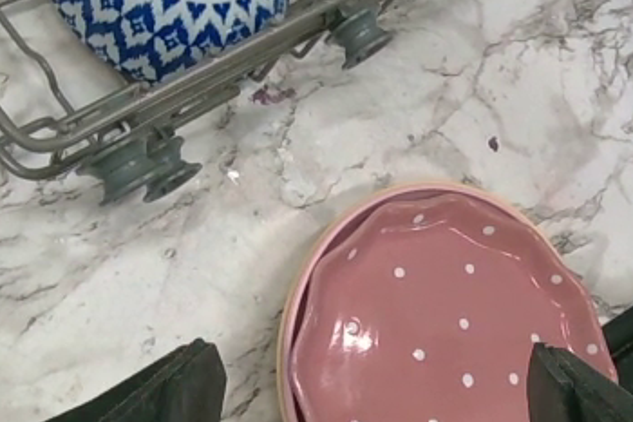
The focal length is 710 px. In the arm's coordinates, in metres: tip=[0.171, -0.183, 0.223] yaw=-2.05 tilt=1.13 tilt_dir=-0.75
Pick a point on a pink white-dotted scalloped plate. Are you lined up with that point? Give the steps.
Pink white-dotted scalloped plate: pixel (429, 305)
Where the gripper would land, going straight down: (166, 386)
Gap right in the image ≈ 0.129 m
Gap up in the image ≈ 0.043 m
Image right, in the arm's axes = (cos(yaw), sin(yaw)) = (cos(-2.05), sin(-2.05)) = (-0.461, -0.887)
Image up, in the arm's axes = (-sin(yaw), cos(yaw)) = (0.887, -0.461)
Move = gap right × image right + gap up × image up = 0.129 × (-0.461, -0.887) + 0.043 × (0.887, -0.461) = (-0.021, -0.134) m
Goal = tip + move = (0.171, -0.183) + (-0.021, -0.134) = (0.150, -0.317) m
Length of the move = √((-0.021)² + (-0.134)²) = 0.136 m
Lined up (within 0.02 m)? 0.136 ≥ 0.02, so no
